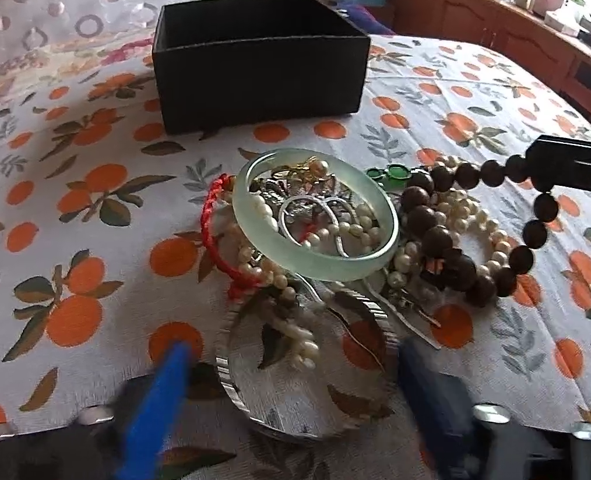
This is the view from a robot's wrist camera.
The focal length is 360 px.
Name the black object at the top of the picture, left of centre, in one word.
Box
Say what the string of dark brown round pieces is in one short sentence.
It is a string of dark brown beads.
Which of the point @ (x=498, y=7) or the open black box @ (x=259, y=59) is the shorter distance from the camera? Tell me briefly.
The open black box is closer to the camera.
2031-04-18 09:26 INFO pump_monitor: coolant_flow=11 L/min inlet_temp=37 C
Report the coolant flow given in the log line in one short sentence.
The coolant flow is 11 L/min.
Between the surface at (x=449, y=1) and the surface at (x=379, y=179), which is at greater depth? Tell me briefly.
My answer is the surface at (x=449, y=1).
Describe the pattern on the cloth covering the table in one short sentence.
The cloth has orange fruit-like shapes and grey-green leaves on a pale background.
